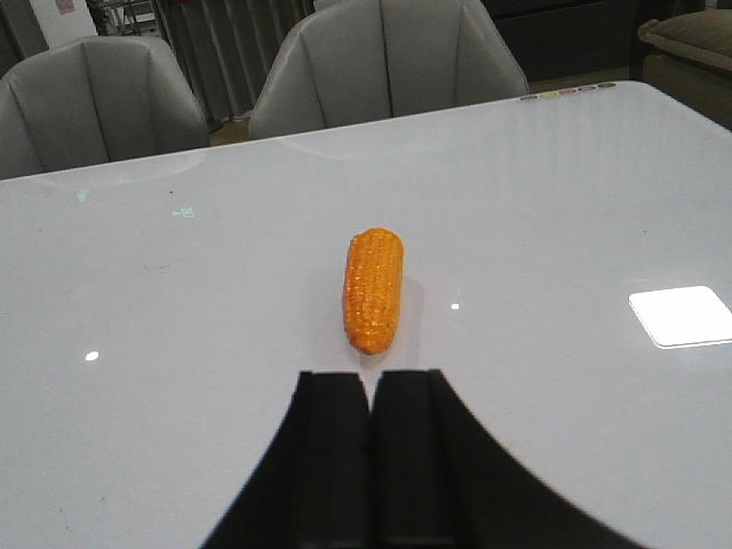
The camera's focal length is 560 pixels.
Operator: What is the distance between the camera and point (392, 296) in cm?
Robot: Somewhere near 39.7 centimeters.
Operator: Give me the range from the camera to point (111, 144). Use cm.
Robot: 118.8 centimeters.
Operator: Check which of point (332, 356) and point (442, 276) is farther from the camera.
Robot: It's point (442, 276).
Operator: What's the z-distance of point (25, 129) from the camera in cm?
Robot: Close to 113.7 centimeters.
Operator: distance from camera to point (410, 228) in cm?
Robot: About 55.2 centimeters.
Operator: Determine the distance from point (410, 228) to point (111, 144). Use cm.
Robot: Estimated: 88.2 centimeters.
